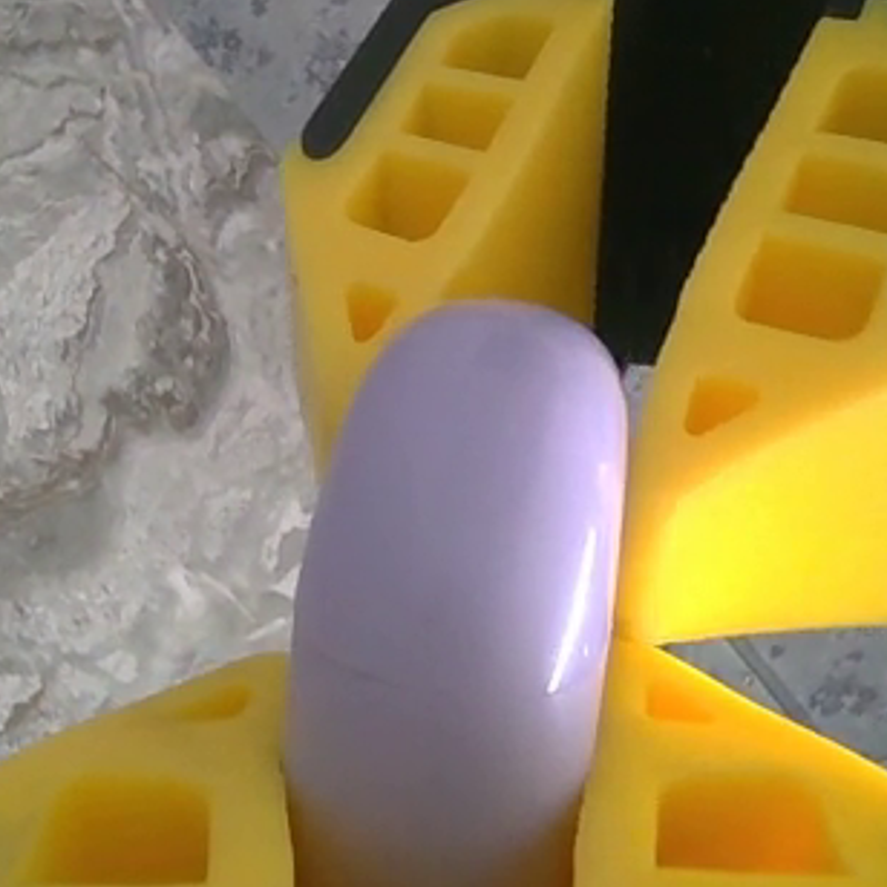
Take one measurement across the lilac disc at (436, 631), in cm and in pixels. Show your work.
Physical size: about 1.9 cm
Endpoints: (295, 617), (608, 649)
Size in pixels = sqrt((608 - 295)^2 + (649 - 617)^2) = 315 px
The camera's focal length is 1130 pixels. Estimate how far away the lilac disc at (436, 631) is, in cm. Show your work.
Depth = focal length * physical size / size in pixels = 1130 * 1.9 / 315 = 6.8 cm
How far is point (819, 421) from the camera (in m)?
0.086
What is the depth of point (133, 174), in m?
0.544
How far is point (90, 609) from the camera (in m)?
0.398
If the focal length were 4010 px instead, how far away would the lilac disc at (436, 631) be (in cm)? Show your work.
Depth = focal length * physical size / size in pixels = 4010 * 1.9 / 315 = 24.2 cm
